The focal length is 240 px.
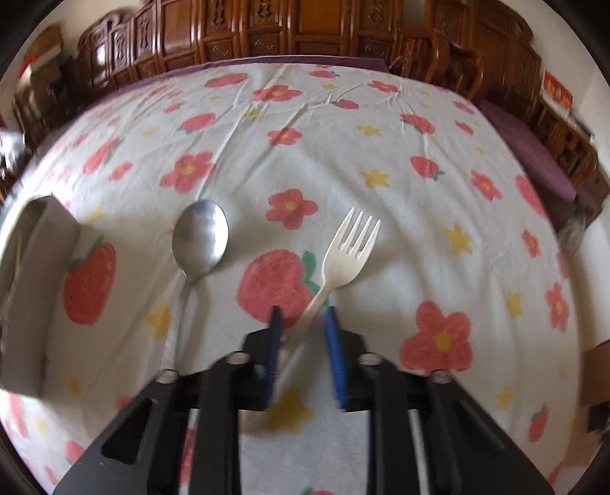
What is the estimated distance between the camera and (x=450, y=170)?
19.6 centimetres

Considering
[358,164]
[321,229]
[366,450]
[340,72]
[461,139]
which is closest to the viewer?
[366,450]

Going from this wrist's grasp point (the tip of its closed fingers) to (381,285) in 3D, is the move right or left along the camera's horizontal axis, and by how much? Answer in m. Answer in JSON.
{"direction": "right", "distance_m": 0.047}

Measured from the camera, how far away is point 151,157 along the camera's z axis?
205 mm

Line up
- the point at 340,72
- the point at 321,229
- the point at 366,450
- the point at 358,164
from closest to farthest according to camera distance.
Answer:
the point at 366,450 → the point at 321,229 → the point at 358,164 → the point at 340,72

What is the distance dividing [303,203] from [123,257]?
149 mm

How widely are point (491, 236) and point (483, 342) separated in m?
0.10

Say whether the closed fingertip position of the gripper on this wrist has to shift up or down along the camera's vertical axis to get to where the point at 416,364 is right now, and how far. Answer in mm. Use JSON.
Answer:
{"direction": "down", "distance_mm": 26}

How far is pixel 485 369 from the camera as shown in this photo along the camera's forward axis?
0.355ft

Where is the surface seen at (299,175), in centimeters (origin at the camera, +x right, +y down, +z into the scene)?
(-0.4, -6.6, 18.3)

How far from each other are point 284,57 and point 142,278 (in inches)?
39.10

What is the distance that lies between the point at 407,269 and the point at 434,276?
2.1 cm

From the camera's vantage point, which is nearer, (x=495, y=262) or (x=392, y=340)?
(x=392, y=340)

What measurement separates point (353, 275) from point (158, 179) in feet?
0.64

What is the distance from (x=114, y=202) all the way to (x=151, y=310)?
0.14 meters

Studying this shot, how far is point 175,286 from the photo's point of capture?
0.448 ft

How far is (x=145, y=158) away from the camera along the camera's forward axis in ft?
0.68

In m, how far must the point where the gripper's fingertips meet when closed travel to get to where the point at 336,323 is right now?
0.03

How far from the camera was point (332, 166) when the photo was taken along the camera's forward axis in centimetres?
18.8

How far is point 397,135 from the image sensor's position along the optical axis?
219 mm

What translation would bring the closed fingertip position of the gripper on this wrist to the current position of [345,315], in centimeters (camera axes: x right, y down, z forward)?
(2.3, -0.3, 0.1)

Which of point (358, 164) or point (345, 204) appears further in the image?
point (358, 164)

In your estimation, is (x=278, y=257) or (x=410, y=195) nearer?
(x=278, y=257)

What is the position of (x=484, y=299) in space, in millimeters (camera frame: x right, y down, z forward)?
(131, 31, 132)

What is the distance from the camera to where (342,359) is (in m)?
0.08

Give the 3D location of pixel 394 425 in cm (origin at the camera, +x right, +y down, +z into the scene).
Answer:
(2.4, 4.5, 4.7)

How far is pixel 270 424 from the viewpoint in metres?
0.10
